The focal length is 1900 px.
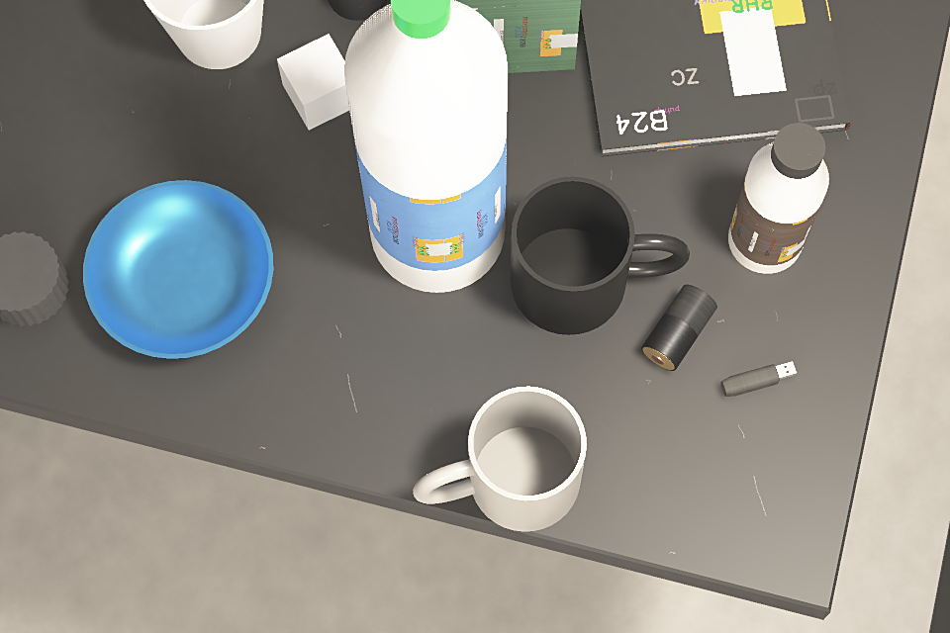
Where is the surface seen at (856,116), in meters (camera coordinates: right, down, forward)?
(0.254, -0.134, 1.264)

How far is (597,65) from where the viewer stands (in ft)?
4.15

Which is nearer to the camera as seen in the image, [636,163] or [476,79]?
[476,79]

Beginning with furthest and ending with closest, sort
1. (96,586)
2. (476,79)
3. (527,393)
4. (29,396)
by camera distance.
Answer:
1. (96,586)
2. (29,396)
3. (527,393)
4. (476,79)

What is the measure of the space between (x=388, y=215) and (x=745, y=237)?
0.762 feet

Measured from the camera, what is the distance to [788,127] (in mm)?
1103

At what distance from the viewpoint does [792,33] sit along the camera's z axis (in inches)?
50.08

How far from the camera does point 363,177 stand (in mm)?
1113

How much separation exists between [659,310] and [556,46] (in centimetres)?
18.6

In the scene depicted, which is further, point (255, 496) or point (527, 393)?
point (255, 496)

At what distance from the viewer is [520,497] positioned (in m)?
1.10

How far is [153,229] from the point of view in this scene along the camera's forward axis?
1.24 m

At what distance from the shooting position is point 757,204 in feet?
3.74

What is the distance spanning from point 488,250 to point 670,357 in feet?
0.43

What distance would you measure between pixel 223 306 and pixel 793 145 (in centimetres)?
37.8

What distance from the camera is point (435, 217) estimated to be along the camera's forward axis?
43.49 inches

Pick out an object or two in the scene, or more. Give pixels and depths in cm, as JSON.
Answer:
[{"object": "bowl", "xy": [178, 269], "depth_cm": 122.8}, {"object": "cube", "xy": [316, 81], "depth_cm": 123.4}]

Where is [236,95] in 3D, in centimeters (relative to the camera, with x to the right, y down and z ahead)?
(-16.0, -14.8, 127.4)
